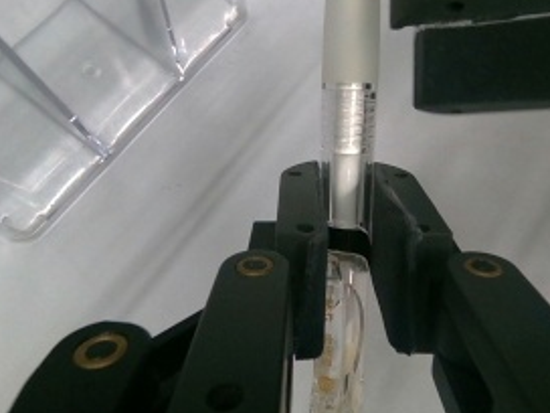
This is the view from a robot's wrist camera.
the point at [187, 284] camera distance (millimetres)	162
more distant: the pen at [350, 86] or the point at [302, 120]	point at [302, 120]
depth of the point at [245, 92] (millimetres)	178
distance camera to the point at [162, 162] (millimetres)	170
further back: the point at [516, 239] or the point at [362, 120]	point at [516, 239]
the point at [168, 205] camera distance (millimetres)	167
